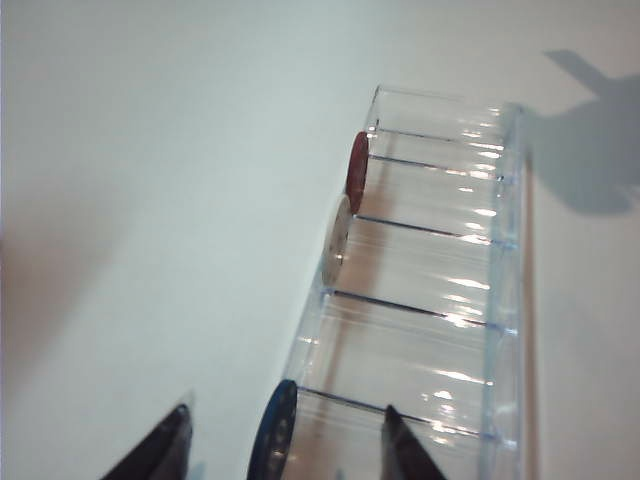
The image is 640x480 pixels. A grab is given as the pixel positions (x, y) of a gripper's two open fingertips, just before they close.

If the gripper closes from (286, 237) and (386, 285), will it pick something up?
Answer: Yes

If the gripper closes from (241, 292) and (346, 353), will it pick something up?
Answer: No

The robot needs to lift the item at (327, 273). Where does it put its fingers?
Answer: [[305, 254], [364, 268]]

